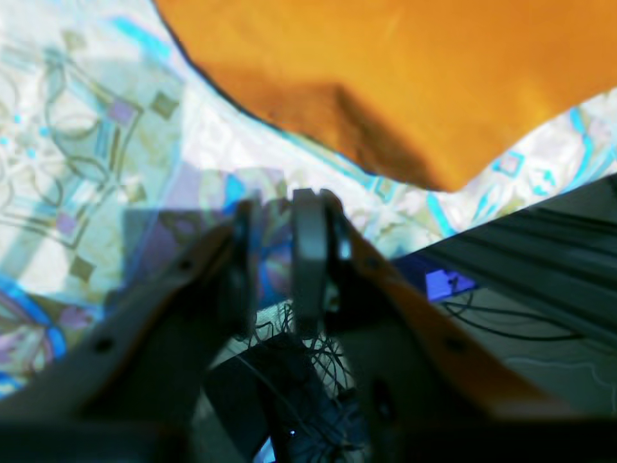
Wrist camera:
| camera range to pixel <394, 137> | 5.7 in |
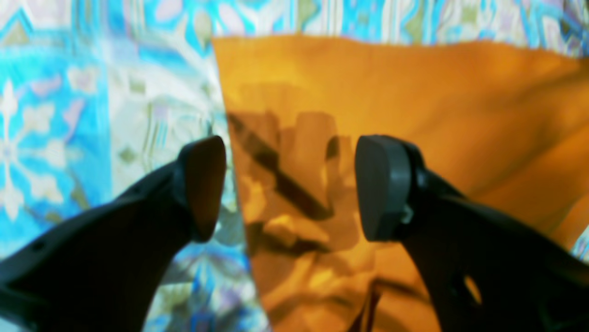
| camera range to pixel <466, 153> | 6.5 in |
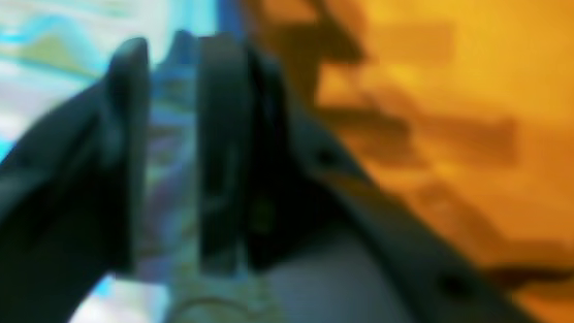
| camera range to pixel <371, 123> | 6.2 in |
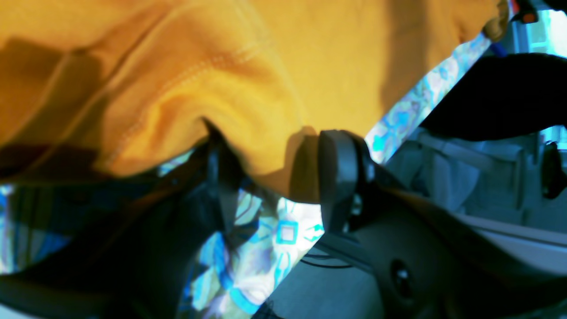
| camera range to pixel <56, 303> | 1.5 in |
